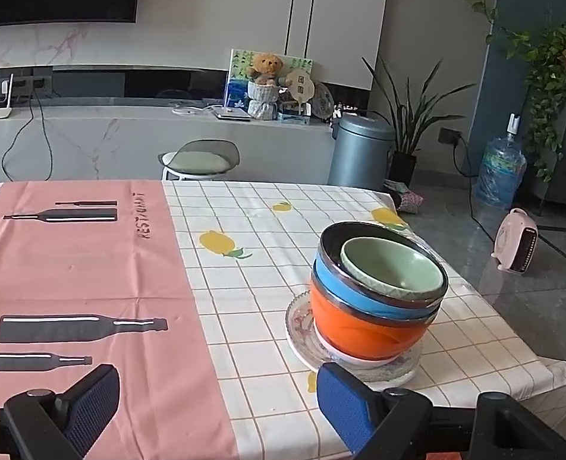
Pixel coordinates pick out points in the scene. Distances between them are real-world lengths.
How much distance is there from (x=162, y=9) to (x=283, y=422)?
1750 millimetres

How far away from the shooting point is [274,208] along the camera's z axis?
0.716 m

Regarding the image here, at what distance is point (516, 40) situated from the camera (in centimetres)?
209.3

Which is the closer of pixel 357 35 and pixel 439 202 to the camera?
pixel 357 35

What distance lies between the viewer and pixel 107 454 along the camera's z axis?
0.270 meters

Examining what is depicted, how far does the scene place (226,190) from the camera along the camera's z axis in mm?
757

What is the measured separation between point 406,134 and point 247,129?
815 millimetres

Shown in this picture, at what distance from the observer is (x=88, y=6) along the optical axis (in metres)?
1.429

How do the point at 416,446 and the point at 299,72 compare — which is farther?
the point at 299,72

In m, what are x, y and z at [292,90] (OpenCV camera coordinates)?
(0.055, -0.616, 1.891)

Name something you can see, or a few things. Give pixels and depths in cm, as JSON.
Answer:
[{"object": "cloth-covered table", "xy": [97, 286], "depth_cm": 44.0}, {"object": "plate", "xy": [302, 339], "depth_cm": 42.0}]

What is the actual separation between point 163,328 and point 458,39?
2.346 meters

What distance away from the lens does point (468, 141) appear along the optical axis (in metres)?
2.427

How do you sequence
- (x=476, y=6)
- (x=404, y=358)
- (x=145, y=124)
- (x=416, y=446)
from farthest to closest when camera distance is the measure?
(x=476, y=6) → (x=145, y=124) → (x=404, y=358) → (x=416, y=446)

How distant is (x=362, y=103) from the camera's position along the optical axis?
6.944 ft

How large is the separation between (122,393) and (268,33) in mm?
1807

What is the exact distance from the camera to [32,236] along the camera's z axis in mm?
503

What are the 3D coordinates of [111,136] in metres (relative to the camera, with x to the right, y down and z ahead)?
(-0.637, -0.363, 1.565)
